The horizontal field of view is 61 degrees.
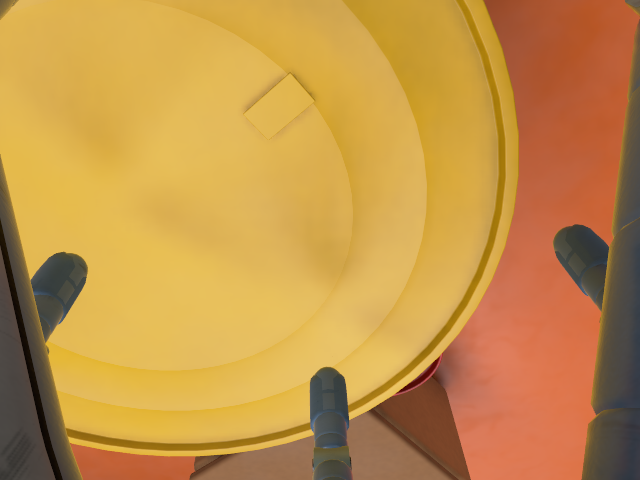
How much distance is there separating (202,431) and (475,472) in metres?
0.365

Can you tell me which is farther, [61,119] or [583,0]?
[583,0]

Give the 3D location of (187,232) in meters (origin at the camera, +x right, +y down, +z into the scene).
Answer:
(-0.057, -0.003, 0.233)

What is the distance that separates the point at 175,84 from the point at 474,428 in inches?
17.63

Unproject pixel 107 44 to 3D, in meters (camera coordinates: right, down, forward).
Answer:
(-0.074, -0.068, 0.189)

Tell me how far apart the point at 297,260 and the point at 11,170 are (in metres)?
0.121

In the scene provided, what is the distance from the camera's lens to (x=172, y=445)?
0.310m

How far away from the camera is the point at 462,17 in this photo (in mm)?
187

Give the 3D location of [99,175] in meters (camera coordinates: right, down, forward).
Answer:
(-0.088, -0.026, 0.217)

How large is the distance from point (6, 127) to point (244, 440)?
0.203 metres

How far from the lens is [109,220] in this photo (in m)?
0.229

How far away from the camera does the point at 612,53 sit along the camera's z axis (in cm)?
32.8

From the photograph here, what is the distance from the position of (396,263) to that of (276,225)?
0.057 m

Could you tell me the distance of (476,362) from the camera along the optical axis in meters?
0.471

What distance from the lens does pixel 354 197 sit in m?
0.224

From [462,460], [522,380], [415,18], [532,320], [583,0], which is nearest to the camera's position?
[415,18]

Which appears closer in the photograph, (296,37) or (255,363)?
(296,37)

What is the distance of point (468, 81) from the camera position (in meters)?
0.200

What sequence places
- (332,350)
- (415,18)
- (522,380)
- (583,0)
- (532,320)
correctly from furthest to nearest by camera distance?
1. (522,380)
2. (532,320)
3. (583,0)
4. (332,350)
5. (415,18)

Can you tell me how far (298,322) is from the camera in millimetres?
262

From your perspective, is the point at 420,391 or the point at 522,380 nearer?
the point at 420,391

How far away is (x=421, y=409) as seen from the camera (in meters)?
0.411

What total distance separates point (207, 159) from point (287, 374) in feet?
0.411
